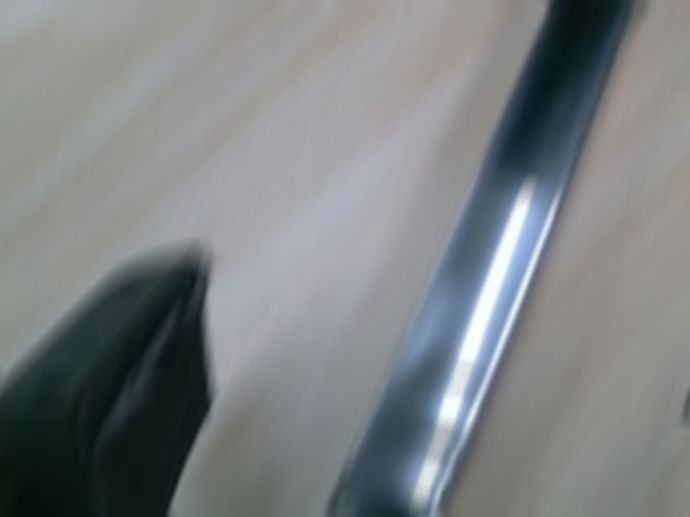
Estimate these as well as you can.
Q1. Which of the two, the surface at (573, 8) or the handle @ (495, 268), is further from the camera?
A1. The surface at (573, 8)

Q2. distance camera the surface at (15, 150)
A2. 14.6 cm

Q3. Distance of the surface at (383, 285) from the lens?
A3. 13.9 cm

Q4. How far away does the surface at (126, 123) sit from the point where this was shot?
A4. 14.9 cm

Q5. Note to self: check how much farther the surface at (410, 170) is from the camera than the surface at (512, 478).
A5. 2.2 cm

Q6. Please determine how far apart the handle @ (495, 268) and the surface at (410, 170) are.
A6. 2.7 cm

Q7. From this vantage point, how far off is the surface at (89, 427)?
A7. 6.5 cm

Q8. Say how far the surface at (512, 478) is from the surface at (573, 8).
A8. 10.4 cm

